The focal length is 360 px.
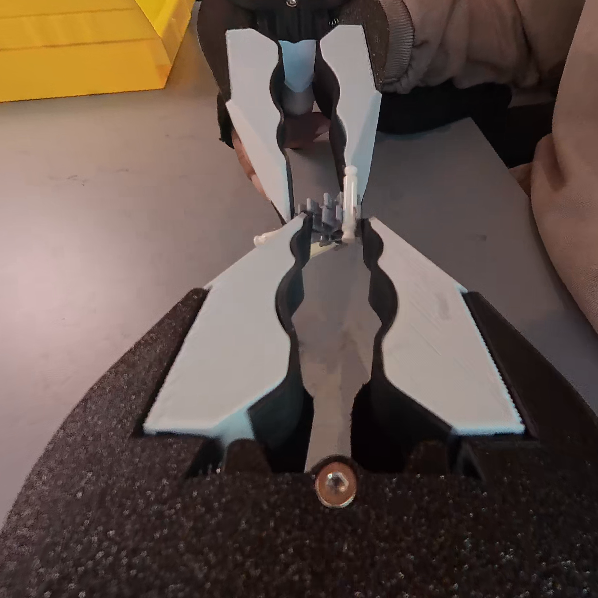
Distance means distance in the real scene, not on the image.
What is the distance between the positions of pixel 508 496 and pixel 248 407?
0.044 m

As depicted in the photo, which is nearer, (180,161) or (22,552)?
(22,552)

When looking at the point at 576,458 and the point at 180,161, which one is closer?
the point at 576,458

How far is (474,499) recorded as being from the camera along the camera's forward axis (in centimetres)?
5.2

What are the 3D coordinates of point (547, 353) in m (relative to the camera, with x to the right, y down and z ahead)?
(0.134, 0.029, 0.180)

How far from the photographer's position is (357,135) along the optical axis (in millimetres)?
156

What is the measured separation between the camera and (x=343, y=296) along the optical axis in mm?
216

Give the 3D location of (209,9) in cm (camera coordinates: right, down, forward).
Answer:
(-4.4, -14.5, 16.9)

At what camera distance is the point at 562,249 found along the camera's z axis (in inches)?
7.73

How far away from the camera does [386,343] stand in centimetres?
8.0

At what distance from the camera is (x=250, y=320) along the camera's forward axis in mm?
90

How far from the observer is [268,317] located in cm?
9.0

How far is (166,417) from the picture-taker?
0.234 ft

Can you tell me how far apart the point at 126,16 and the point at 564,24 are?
0.375 m

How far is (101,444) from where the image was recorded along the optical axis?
0.069 metres

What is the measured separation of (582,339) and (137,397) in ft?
0.701

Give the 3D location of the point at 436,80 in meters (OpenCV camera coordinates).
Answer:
(0.121, -0.191, 0.279)

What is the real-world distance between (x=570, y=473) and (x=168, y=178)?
12.26 inches

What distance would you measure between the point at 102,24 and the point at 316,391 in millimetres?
377

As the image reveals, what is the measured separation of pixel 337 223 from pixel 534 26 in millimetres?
278
